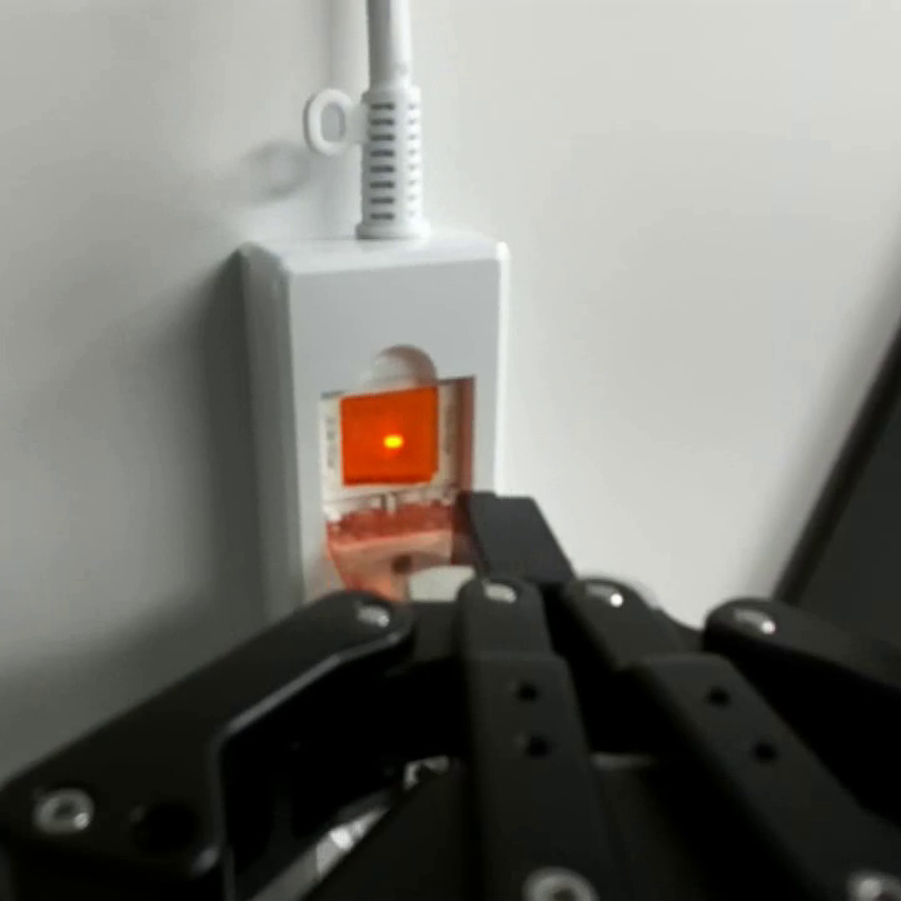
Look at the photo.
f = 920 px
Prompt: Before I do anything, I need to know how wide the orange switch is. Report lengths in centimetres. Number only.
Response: 2.0

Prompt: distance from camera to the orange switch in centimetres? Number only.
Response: 18.6

